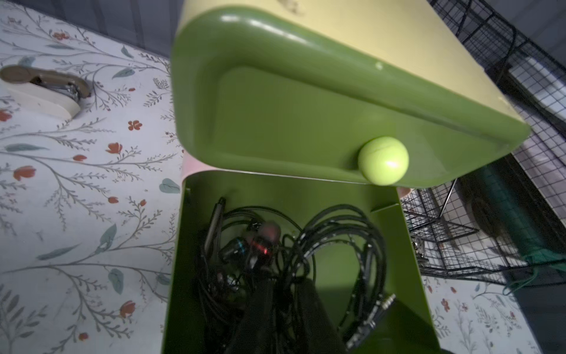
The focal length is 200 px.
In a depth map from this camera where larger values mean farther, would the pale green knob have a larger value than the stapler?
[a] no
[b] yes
a
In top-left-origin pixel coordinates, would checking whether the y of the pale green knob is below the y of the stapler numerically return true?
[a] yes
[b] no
b
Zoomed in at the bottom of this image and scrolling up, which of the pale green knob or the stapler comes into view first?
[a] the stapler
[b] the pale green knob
b
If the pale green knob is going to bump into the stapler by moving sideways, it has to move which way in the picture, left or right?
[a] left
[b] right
a
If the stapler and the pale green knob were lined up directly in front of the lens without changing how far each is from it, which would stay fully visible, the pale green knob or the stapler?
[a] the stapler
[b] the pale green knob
b
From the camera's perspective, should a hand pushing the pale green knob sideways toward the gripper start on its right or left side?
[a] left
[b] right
b
